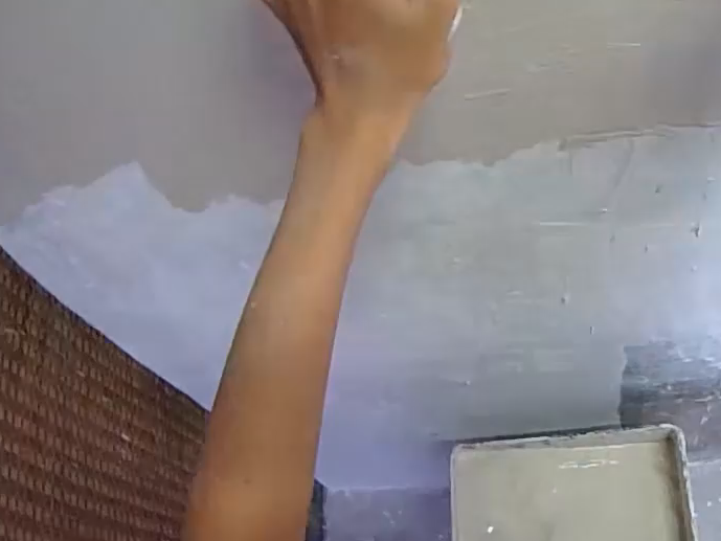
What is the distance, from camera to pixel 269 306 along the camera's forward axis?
0.293 metres

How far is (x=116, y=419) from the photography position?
3.378 feet

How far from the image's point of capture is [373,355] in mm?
841

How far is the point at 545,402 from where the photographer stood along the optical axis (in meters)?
0.924

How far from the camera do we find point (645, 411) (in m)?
0.989

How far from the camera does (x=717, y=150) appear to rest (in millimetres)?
420

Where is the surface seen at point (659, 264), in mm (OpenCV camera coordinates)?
(286, -6, 571)

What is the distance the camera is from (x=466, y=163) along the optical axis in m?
0.484

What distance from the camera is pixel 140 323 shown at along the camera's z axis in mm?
708

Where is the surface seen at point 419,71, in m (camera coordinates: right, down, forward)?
(0.023, -0.088, 0.279)

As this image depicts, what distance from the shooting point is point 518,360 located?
795 mm
